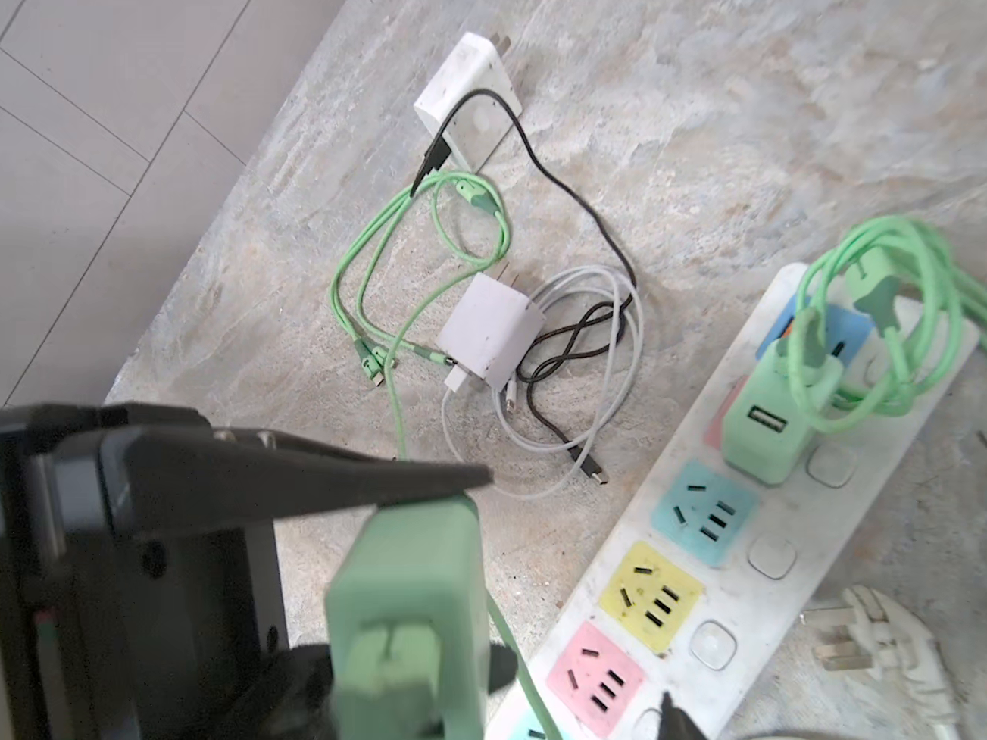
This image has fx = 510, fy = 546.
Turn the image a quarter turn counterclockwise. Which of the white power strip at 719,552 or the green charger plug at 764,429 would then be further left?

the green charger plug

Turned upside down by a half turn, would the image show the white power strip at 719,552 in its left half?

yes

